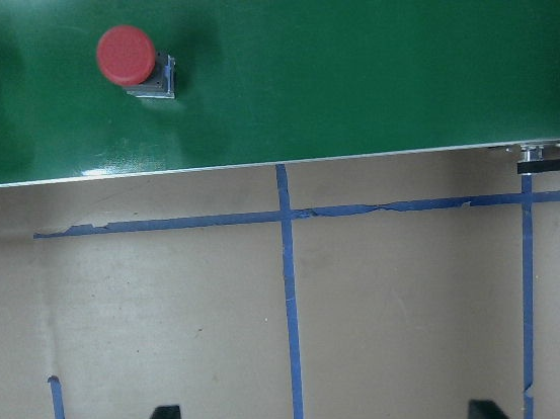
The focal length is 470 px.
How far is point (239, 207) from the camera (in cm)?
46.0
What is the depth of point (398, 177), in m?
0.457
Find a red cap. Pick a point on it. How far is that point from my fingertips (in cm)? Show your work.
Where the fingertips would meet: pixel (322, 415), depth: about 16.0 cm
Red cap: pixel (126, 55), depth: about 31.1 cm
Forward = object depth - fingertip depth = 31.1 - 16.0 = 15.1 cm
Right of the fingertips: about -12.0 cm
Down from the fingertips: about -18.3 cm
Distance = sqrt(forward^2 + right^2 + down^2) = sqrt(15.1^2 + (-12.0)^2 + (-18.3)^2) = 26.6 cm
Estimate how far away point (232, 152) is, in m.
0.381
